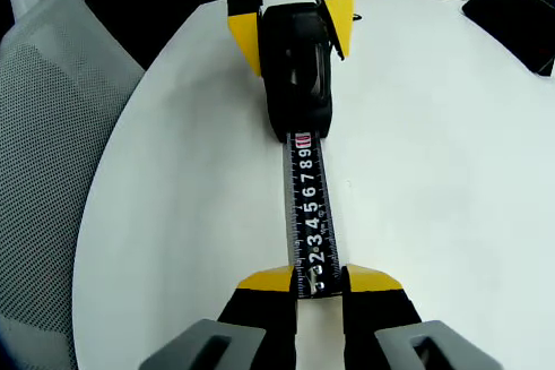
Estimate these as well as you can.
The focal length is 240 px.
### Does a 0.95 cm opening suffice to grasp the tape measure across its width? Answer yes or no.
no

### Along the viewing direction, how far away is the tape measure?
11.4 cm

